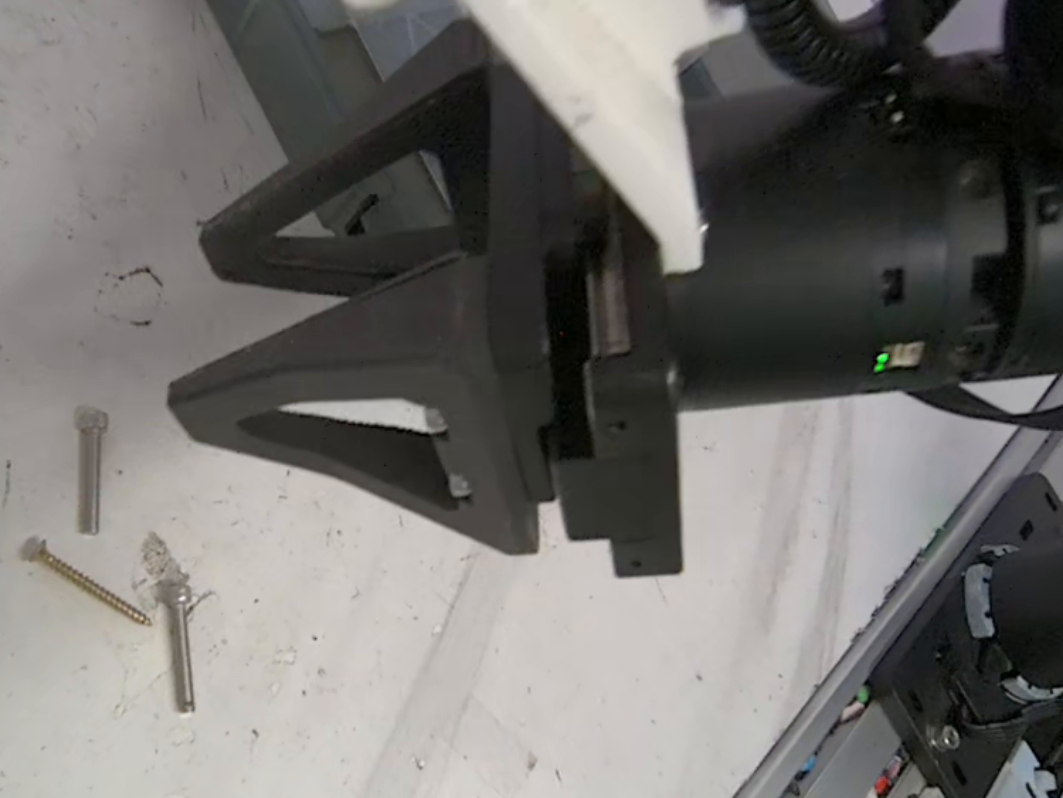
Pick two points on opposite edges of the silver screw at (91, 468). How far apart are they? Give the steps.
True size ≈ 3.7 cm
Edge pixels: (91, 407), (91, 533)
Size in the image = 533 − 407 = 126 px
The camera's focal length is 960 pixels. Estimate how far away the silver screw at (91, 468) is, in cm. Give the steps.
Distance = focal length × true size / size in the image = 960 × 3.7 / 126 = 28.2 cm
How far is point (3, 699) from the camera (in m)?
0.266
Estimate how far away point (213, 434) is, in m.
0.207
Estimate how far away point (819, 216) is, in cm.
16.3
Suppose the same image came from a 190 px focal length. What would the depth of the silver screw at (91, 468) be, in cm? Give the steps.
Distance = focal length × true size / size in the image = 190 × 3.7 / 126 = 5.6 cm
